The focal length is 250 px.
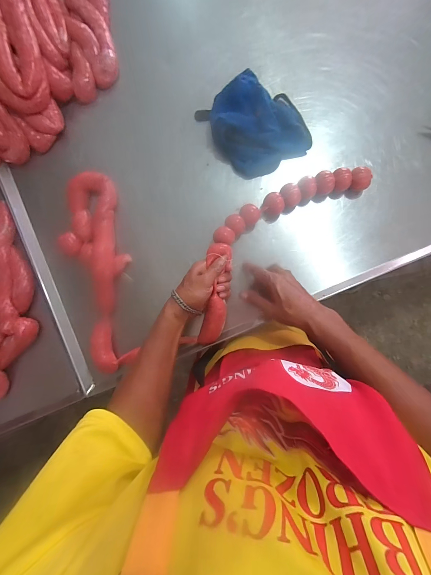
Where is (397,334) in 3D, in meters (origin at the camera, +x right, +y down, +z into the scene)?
(0.877, 0.226, 1.211)

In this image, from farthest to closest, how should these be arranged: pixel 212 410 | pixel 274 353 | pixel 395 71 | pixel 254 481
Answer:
pixel 395 71
pixel 274 353
pixel 212 410
pixel 254 481

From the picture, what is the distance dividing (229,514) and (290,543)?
0.039 metres

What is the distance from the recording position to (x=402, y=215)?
1.563 ft

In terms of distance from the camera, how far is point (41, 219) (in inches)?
20.12

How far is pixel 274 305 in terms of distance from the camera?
0.383 meters

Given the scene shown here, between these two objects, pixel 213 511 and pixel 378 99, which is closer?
pixel 213 511

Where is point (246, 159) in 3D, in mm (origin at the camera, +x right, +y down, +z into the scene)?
(58, -236, 470)

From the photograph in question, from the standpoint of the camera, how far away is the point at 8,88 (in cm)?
45.0

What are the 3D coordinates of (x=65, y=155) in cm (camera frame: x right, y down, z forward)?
(-30.8, -26.9, 52.3)

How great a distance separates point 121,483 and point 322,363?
0.314 metres

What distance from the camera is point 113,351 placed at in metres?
0.479

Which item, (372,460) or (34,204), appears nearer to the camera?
(372,460)

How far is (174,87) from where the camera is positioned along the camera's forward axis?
514mm

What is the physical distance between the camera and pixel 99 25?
0.484 m

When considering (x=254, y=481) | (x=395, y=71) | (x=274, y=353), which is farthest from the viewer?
(x=395, y=71)

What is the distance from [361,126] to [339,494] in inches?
22.48

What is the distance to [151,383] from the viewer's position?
364 mm

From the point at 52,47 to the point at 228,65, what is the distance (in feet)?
1.064

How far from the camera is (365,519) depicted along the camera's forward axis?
6.00 inches

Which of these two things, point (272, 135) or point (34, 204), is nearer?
point (272, 135)

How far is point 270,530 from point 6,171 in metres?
0.686

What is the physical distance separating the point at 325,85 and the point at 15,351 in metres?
0.790
